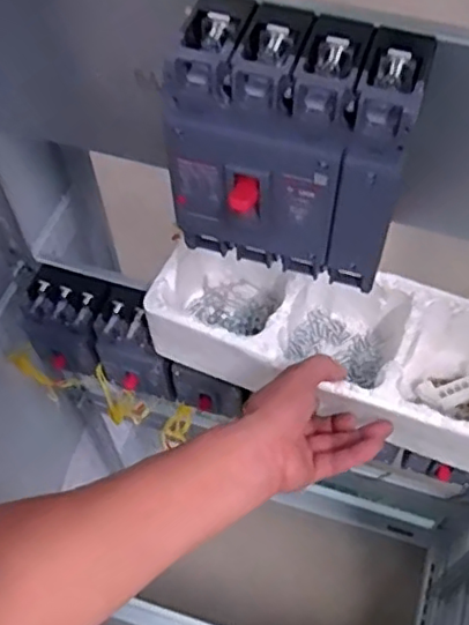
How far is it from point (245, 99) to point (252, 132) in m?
0.018

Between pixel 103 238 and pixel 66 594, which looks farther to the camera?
pixel 103 238

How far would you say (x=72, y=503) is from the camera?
42.3cm

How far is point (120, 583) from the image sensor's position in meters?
0.416

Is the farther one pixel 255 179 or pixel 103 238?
pixel 103 238

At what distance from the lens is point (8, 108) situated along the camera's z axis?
0.585 metres

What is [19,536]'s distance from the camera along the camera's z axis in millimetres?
398

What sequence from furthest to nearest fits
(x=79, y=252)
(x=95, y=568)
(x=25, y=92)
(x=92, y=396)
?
(x=92, y=396), (x=79, y=252), (x=25, y=92), (x=95, y=568)

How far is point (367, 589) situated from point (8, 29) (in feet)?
4.146

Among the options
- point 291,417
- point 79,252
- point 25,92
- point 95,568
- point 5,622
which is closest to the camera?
point 5,622

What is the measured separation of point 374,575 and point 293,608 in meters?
0.181

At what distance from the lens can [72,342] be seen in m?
0.722

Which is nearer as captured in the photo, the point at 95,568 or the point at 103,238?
the point at 95,568

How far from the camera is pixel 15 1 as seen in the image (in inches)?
18.84

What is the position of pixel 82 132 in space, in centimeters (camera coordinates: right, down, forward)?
(-12.5, -14.8, 58.4)

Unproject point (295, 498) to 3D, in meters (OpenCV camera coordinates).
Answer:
(0.129, 0.396, 1.458)

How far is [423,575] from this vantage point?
1391 mm

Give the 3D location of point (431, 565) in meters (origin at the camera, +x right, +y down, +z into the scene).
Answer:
(0.406, 0.521, 1.396)

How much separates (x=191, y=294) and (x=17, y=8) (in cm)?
30.1

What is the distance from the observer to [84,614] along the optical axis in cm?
40.3

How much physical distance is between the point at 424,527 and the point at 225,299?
38.78 inches

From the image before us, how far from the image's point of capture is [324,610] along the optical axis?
1.395 m

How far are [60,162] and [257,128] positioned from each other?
1.641 ft
